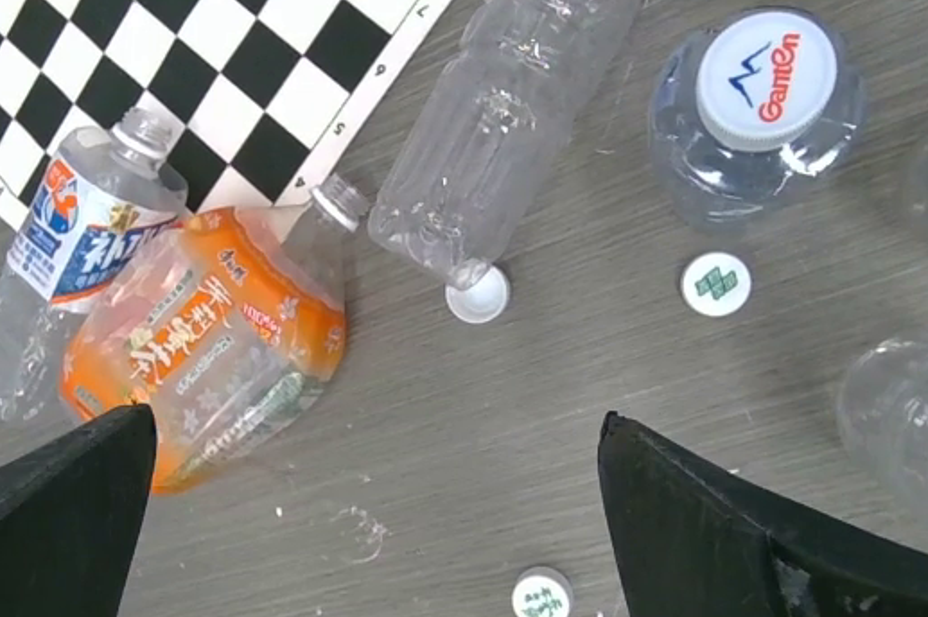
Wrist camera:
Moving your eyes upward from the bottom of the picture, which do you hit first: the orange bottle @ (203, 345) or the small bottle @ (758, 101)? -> the orange bottle
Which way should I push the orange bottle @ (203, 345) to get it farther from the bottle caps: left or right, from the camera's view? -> left
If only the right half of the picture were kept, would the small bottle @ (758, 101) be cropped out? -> no
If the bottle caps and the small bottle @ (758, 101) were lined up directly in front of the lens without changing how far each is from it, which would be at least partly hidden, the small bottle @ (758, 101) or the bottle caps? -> the bottle caps
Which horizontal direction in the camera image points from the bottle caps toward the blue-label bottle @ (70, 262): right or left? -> left
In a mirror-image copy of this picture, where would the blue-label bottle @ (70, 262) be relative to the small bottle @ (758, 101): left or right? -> right
